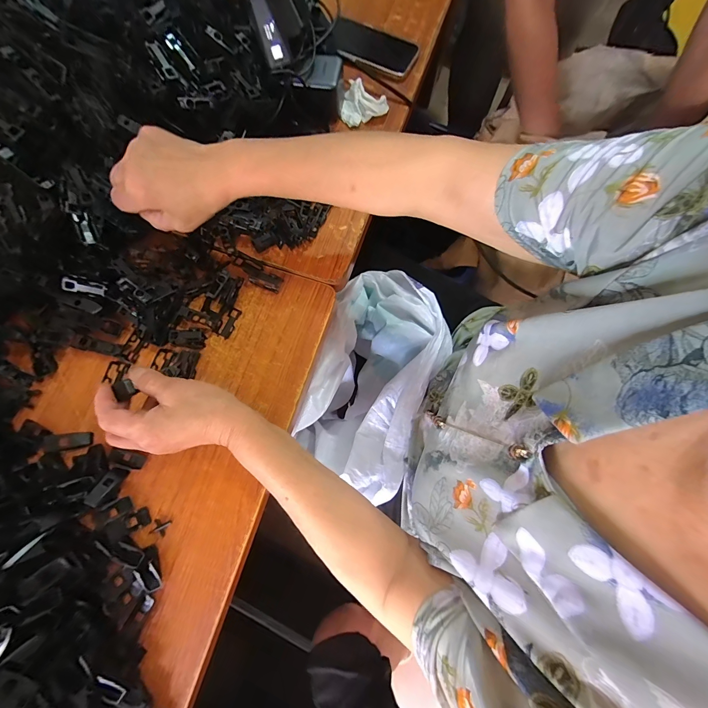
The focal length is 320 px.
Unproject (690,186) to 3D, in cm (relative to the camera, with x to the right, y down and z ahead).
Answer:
(17.5, -8.7, 16.6)

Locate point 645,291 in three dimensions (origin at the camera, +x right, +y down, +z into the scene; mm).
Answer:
(178, -38, 194)

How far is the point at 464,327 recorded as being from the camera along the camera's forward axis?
1.588ft

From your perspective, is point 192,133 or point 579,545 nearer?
point 579,545

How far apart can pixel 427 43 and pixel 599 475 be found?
66.2 cm

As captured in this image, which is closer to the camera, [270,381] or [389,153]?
[389,153]

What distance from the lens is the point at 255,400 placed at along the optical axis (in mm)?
370

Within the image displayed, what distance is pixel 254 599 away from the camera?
1.865 ft

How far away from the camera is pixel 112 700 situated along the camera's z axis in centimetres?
28.3

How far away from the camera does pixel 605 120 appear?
2.121 feet

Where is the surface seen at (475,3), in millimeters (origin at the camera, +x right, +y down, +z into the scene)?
(285, -824, 749)

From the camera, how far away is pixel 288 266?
1.340ft

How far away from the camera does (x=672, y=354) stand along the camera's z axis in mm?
161

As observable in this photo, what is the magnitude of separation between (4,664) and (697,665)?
48.2 centimetres

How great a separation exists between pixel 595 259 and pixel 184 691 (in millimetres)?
519

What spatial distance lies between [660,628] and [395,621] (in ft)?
0.685

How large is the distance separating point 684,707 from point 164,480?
0.408m

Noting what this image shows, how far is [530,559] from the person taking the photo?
0.189 meters

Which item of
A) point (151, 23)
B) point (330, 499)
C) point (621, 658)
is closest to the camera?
point (621, 658)

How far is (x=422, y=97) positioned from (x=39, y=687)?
1.841 m

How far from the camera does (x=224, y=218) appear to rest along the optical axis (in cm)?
40.1

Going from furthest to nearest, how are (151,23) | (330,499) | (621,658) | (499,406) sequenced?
(151,23) > (330,499) > (499,406) > (621,658)
